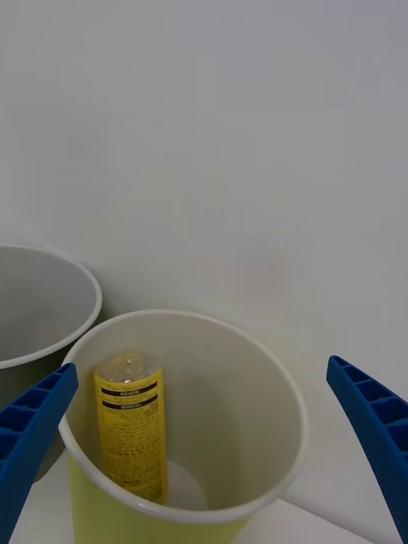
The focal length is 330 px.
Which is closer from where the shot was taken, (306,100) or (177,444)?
(306,100)

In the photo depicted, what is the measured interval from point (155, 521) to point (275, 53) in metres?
0.347

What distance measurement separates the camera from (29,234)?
0.416m

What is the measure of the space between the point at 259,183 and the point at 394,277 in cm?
14.9

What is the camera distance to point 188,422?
1.338 ft

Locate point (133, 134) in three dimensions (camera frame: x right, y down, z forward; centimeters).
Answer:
(-6.9, -13.9, 33.3)

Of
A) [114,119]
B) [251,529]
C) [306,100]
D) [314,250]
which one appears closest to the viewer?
[306,100]

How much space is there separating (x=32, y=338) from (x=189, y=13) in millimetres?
419

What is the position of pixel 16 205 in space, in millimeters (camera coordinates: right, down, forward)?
(-227, -82, 403)

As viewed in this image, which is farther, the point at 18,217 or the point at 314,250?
the point at 18,217

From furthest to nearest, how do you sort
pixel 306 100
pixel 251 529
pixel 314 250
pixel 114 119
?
1. pixel 251 529
2. pixel 114 119
3. pixel 314 250
4. pixel 306 100

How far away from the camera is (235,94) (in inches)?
11.62

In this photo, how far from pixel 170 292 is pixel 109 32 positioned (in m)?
0.262

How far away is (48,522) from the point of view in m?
0.360

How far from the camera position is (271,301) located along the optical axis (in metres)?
0.344

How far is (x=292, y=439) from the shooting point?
269mm

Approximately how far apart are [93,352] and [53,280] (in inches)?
6.07

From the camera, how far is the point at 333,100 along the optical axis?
0.886 feet

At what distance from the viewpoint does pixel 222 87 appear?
0.297 m

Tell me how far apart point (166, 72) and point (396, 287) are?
11.35 inches

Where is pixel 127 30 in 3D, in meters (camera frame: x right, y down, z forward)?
(-0.069, -0.222, 0.302)

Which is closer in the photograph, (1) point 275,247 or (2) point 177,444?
(1) point 275,247

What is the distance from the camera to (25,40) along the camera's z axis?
1.077ft
